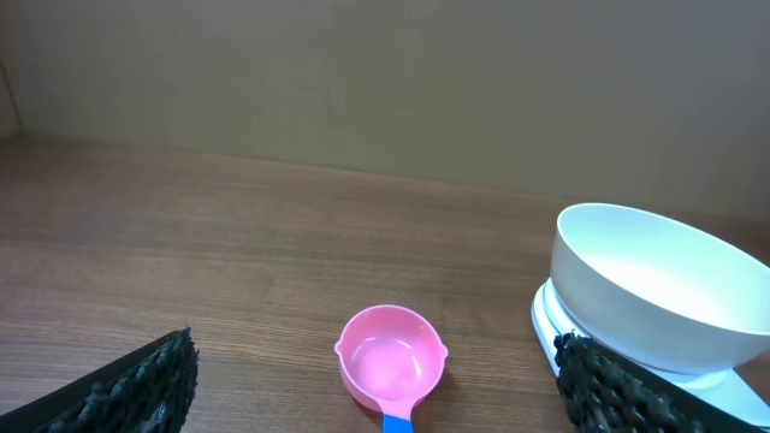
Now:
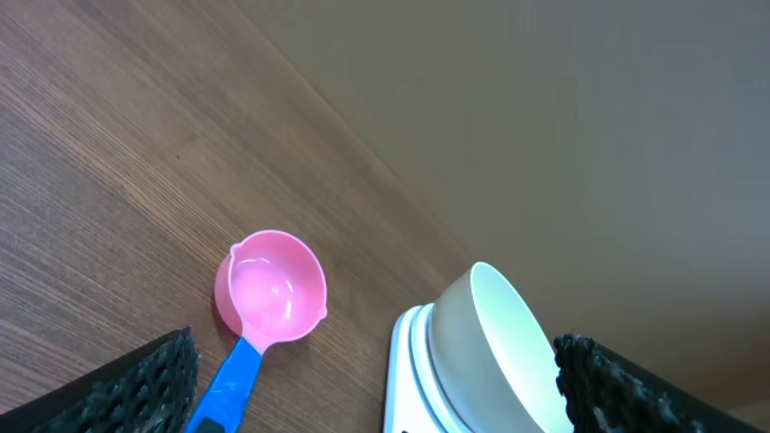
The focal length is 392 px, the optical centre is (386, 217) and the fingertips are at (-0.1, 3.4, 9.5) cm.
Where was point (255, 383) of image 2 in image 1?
out of view
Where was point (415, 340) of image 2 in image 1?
[554, 316]
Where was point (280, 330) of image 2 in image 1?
[419, 387]
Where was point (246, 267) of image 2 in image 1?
[362, 353]
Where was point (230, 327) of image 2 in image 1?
[376, 410]
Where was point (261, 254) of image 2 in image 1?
[365, 336]
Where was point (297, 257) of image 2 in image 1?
[397, 319]
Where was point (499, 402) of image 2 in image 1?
[655, 325]
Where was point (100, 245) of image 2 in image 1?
[249, 406]
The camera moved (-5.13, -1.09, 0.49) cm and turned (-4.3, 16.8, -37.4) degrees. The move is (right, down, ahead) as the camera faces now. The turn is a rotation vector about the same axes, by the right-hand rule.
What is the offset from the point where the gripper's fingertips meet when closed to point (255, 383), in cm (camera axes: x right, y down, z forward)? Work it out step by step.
In image 1: out of view, so can't triangulate
Depth by eye ≈ 24.0 cm
Right of the camera ≈ -8.1 cm
Down from the camera ≈ 10.3 cm
Offset = (right, down, depth) - fingertips = (-8.1, 10.3, 24.0) - (-0.1, 3.4, 9.5) = (-8.0, 6.9, 14.5) cm
If I closed now, would that point be between the fingertips? no
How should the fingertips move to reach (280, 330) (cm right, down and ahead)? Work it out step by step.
In image 1: (419, 387)
Lens distortion: small
With the camera's turn undone = (419, 387) rotated by (4.3, -16.8, 37.4) degrees = (206, 311)
Shift in x = 206 - 280 = -74 px
Pixels from centre = 206 - 386 = -180 px
Depth = (focal length * move right - pixels from centre * move ahead) / shift = (392 * (-5.13) - (-180) * 0.49) / (-74) = (-2010.96 - (-88.2)) / (-74) = -1922.76 / (-74) = 26.0 cm
Right of the camera = (x - centre x) * depth / focal length = (280 - 386) * 26.0 / 392 = -7.0 cm
Down from the camera = (y - centre y) * depth / focal length = (330 - 217) * 26.0 / 392 = 7.5 cm
Offset = (right, down, depth) - fingertips = (-7.0, 7.5, 26.0) - (-0.1, 3.4, 9.5) = (-6.9, 4.1, 16.5) cm
If I closed now, would that point be between the fingertips? no
